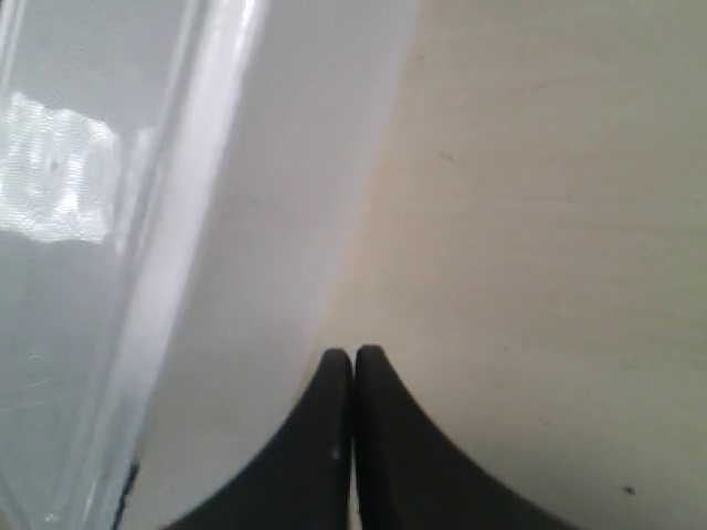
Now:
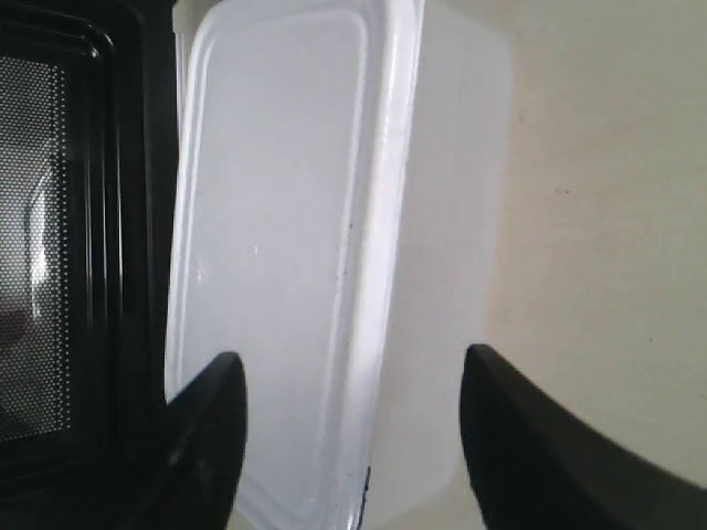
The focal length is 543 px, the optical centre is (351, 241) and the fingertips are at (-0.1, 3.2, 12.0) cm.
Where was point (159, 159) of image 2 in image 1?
out of view
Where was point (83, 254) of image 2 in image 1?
out of view
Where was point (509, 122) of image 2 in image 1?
[406, 61]
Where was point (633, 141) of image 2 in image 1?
[543, 107]
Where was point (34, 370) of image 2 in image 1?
out of view
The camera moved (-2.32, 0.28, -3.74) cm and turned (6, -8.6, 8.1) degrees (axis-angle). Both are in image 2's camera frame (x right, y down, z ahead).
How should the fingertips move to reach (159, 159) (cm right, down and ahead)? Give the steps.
Match in image 1: out of view, so can't triangulate
Estimated depth ≈ 34.5 cm
Right of the camera = (x − centre x) × depth / focal length = (159 − 351) × 34.5 / 543 = -12.2 cm
Down from the camera = (y − centre y) × depth / focal length = (159 − 241) × 34.5 / 543 = -5.2 cm
Offset = (right, down, depth) − fingertips = (-12.2, -5.2, 34.5) − (-0.1, 3.2, 12.0) = (-12.1, -8.4, 22.5) cm
Between the fingers? no
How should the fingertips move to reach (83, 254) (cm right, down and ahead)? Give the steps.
Match in image 1: out of view, so can't triangulate
Estimated depth ≈ 33.1 cm
Right of the camera = (x − centre x) × depth / focal length = (83 − 351) × 33.1 / 543 = -16.3 cm
Down from the camera = (y − centre y) × depth / focal length = (254 − 241) × 33.1 / 543 = 0.8 cm
Offset = (right, down, depth) − fingertips = (-16.3, 0.8, 33.1) − (-0.1, 3.2, 12.0) = (-16.2, -2.4, 21.1) cm
Between the fingers? no
